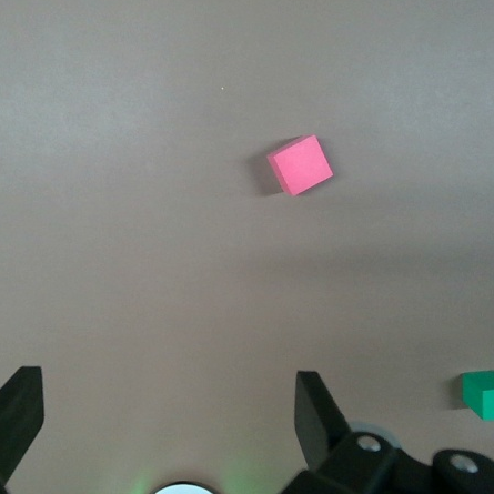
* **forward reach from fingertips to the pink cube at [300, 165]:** 16.0 inches
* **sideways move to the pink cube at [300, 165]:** right by 5.7 inches
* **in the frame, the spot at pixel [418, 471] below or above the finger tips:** below
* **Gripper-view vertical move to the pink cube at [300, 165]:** up
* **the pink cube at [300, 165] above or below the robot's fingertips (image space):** above
